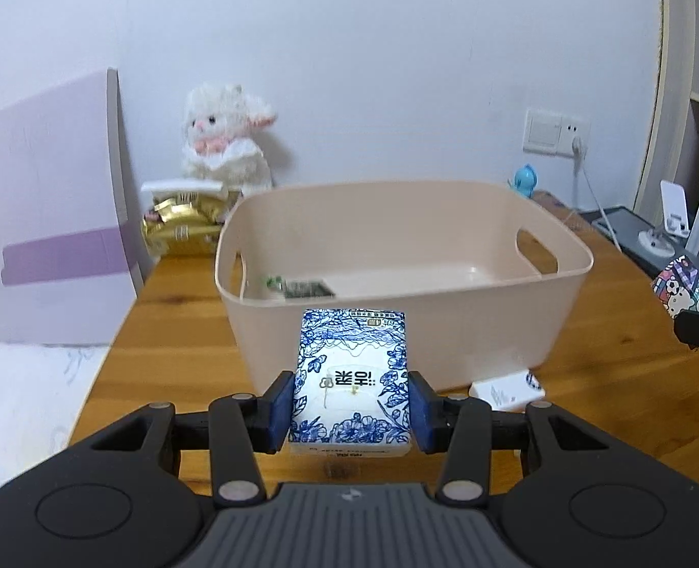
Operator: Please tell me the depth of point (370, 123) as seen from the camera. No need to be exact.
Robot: It's 658 millimetres away.
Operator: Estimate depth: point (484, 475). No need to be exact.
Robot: 64 millimetres from the camera.
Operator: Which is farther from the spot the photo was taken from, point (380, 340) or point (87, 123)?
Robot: Point (87, 123), I'd say.
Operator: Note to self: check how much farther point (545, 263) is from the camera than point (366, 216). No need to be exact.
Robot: Point (545, 263) is 76 millimetres farther back.
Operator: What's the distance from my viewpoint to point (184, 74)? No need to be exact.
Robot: Point (184, 74) sits about 560 millimetres away.
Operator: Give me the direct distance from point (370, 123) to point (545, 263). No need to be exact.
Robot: It's about 392 millimetres.
